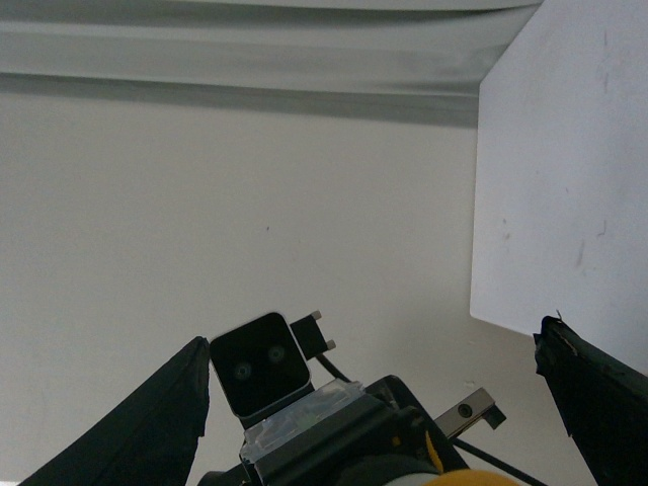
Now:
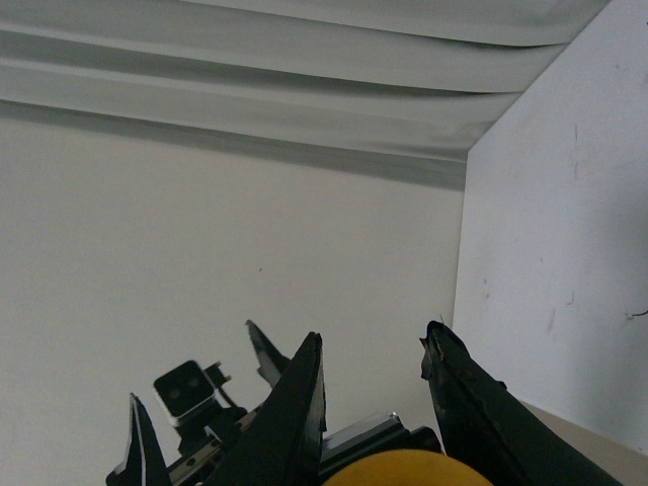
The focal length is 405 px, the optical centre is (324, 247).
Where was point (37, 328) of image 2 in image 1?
[53, 304]
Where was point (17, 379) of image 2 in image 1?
[40, 354]
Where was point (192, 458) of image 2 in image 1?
moved
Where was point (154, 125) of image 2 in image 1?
[143, 85]
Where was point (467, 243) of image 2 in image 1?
[483, 183]
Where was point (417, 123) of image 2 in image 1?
[423, 54]
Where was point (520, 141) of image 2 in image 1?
[539, 61]
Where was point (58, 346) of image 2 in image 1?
[75, 321]
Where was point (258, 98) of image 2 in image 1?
[247, 41]
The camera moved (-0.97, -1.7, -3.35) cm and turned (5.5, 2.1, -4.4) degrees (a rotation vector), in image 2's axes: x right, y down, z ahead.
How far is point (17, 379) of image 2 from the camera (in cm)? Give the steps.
In image 1: (40, 354)
Lens distortion: small
Corrected for the turn = (40, 354) rotated by (-5.5, -2.1, 4.4) degrees = (-1, 376)
Shift in x = -1 - 17 = -18 px
Pixels from centre = -1 - 324 = -325 px
Depth = (focal length × move right - pixels from centre × move ahead) / shift = (405 × (-0.97) - (-325) × (-3.35)) / (-18) = (-392.85 - 1088.75) / (-18) = -1481.6 / (-18) = 82.3 cm
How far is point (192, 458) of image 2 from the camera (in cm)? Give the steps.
In image 1: it moved, so can't triangulate
Depth by eye ≈ 23.2 cm
